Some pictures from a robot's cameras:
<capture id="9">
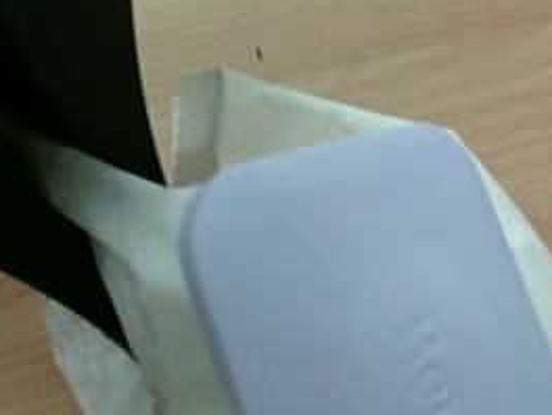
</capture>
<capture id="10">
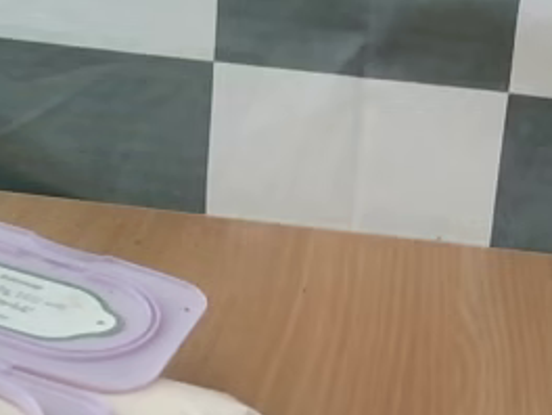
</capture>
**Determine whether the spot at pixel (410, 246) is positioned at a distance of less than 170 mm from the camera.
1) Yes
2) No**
2) No

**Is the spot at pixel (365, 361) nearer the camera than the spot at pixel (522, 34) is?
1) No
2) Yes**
2) Yes

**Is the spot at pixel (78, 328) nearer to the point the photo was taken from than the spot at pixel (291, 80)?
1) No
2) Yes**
2) Yes

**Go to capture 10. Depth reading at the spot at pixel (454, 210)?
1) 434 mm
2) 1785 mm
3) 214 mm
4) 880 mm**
1) 434 mm

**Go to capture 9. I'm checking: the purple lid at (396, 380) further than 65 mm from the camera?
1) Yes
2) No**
1) Yes

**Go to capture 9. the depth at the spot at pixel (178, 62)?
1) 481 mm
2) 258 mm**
2) 258 mm

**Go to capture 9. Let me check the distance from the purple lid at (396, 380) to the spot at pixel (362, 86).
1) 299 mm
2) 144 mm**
2) 144 mm

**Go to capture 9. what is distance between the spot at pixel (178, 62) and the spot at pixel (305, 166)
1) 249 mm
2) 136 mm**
2) 136 mm

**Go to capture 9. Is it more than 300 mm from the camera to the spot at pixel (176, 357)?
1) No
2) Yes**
1) No

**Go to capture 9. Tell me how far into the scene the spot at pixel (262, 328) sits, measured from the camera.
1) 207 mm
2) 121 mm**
2) 121 mm

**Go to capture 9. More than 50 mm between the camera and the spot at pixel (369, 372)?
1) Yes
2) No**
1) Yes

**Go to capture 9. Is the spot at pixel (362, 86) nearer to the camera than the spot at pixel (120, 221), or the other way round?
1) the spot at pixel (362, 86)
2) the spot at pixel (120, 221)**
2) the spot at pixel (120, 221)

